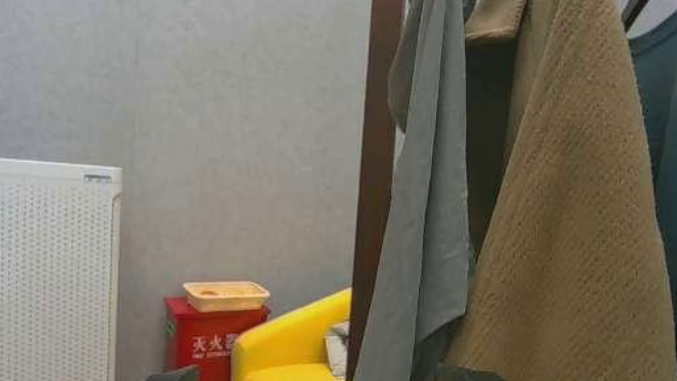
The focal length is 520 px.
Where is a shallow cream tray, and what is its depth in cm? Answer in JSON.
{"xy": [227, 295], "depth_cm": 148.7}
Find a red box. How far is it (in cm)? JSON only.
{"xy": [199, 350], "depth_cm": 149.4}
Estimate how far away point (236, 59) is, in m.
1.433
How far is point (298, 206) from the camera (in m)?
1.597
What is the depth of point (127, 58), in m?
1.340
